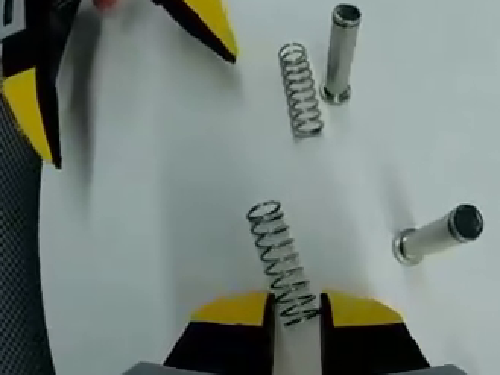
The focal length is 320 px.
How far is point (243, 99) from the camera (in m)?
0.173
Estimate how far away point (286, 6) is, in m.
0.203
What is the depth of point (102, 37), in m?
0.206
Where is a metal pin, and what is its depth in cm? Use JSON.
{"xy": [345, 18], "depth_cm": 11.7}
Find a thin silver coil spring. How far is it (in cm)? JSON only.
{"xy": [295, 302], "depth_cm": 12.9}
